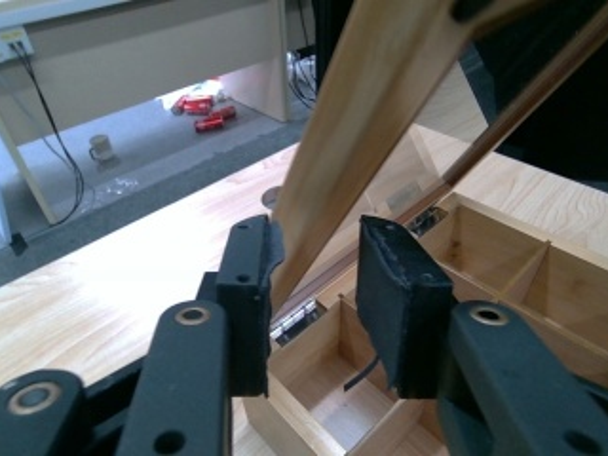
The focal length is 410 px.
Pixel (432,422) lies at roughly 258 millimetres from the camera.
Of the two, pixel (196,109) and pixel (183,71), the one nearest the camera is pixel (183,71).
The estimated distance from pixel (297,289) to pixel (183,71) is 1581 millimetres.
Relative to the camera, pixel (297,289) sits at a depth of 263 millimetres.
